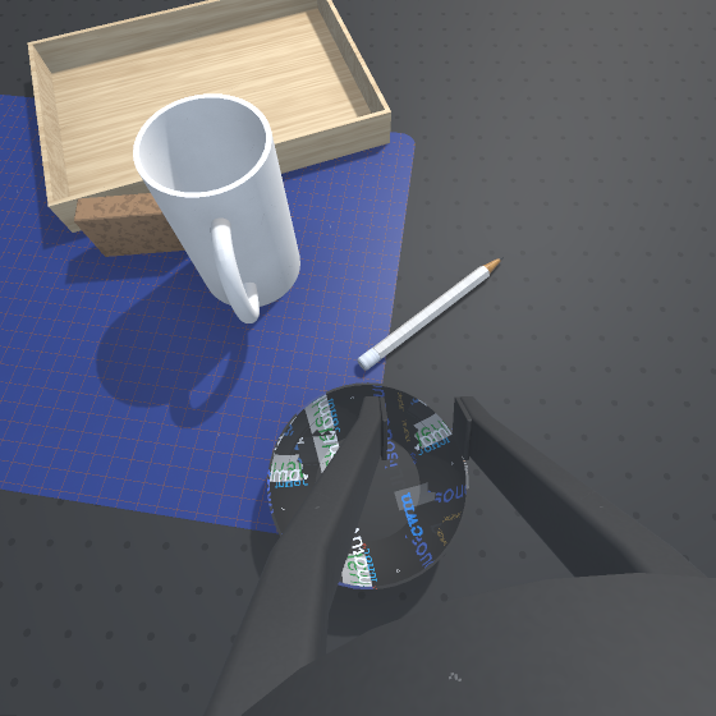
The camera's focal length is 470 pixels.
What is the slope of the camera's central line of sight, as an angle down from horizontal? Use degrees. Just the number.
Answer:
68
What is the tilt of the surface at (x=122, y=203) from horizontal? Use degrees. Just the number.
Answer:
0
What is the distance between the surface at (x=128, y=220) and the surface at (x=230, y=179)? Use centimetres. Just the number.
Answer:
7
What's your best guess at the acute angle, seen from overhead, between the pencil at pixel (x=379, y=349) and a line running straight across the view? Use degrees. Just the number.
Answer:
39
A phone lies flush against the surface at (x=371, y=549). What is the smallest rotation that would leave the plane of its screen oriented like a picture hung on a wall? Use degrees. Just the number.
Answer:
44
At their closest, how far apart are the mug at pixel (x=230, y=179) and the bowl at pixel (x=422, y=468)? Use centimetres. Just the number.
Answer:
6
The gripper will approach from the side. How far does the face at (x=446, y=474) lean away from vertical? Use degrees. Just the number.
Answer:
37
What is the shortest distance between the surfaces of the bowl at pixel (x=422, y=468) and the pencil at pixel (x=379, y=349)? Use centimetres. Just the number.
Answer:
3
